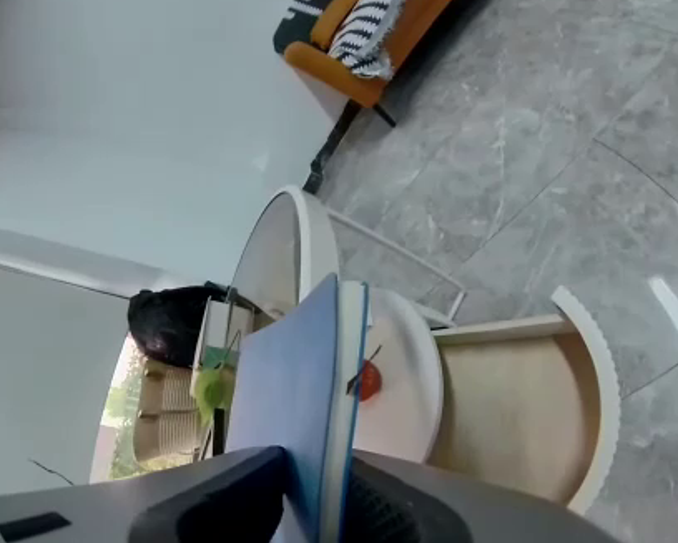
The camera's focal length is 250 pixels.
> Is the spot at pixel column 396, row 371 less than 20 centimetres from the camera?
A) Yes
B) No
B)
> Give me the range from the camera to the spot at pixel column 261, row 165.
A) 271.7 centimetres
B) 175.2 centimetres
B)
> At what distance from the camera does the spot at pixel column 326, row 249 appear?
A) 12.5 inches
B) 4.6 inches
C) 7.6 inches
C)
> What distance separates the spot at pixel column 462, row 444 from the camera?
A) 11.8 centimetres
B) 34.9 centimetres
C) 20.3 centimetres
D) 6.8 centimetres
B)
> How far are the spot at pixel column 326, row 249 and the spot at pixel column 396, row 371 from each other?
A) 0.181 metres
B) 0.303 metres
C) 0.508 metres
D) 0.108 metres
B)
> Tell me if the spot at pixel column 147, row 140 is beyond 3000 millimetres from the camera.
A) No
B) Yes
A)
